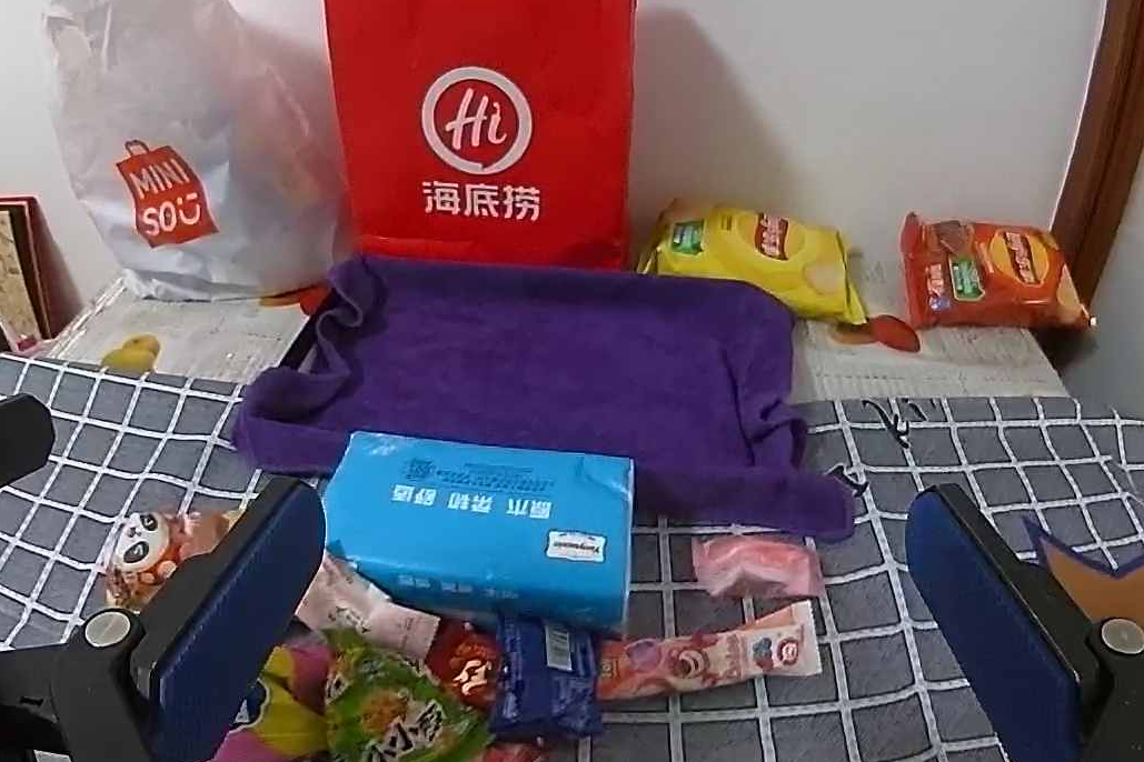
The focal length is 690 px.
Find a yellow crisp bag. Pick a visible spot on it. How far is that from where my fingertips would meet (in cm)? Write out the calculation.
Where the fingertips would meet: at (621, 477), depth ≈ 12.9 cm
Yellow crisp bag: at (753, 256), depth ≈ 55.5 cm
Forward = object depth - fingertip depth = 55.5 - 12.9 = 42.6 cm
Right of the fingertips ≈ 11.1 cm
Down from the fingertips ≈ -6.3 cm
Distance = √(forward² + right² + down²) = √(42.6² + 11.1² + (-6.3)²) = 44.5 cm
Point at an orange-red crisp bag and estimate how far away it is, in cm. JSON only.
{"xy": [991, 270], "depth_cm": 55.5}
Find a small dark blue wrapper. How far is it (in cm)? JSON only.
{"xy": [548, 677], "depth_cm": 25.8}
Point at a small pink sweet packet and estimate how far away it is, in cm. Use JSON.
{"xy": [753, 565], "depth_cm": 32.1}
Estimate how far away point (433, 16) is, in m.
0.438
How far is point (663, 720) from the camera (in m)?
0.275
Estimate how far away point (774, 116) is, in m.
0.593
